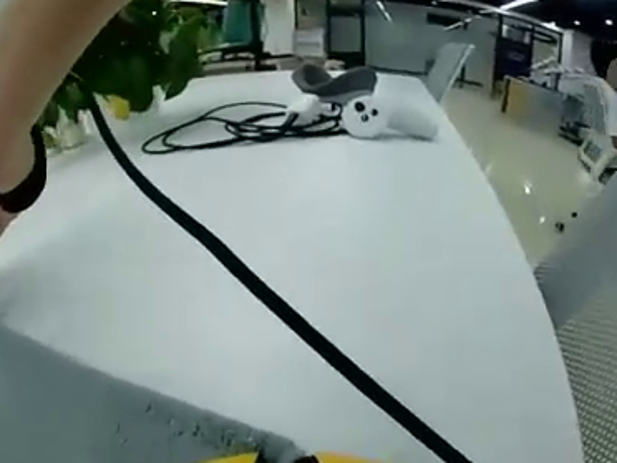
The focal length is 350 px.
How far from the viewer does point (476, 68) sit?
5525mm

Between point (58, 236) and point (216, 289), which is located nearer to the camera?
point (216, 289)

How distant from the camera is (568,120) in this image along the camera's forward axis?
440.5cm

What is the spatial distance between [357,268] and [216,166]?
23.3 cm

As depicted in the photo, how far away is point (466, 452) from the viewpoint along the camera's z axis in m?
0.11

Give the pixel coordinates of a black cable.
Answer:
(334, 362)

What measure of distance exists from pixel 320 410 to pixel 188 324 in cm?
8.6

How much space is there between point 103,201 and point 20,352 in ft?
0.68

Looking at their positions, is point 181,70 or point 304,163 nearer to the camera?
point 304,163

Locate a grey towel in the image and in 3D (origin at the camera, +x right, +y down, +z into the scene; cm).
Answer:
[30,457], at (-12.7, 9.4, 9.6)

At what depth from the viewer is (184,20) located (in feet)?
1.66

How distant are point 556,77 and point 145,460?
23.165ft

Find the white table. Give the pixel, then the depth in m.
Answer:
(412, 258), 0.228 m

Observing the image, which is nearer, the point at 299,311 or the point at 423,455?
the point at 423,455

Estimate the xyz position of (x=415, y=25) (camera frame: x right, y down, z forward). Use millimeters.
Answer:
(1913, -3846, 5438)

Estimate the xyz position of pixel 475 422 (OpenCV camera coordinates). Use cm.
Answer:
(7.3, 7.9, 12.3)

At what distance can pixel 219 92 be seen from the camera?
956 millimetres

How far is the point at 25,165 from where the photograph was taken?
142 mm

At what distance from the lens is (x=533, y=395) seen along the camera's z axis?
13.1cm

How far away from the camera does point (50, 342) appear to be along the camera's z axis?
0.16 metres

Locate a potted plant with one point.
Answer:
(138, 50)
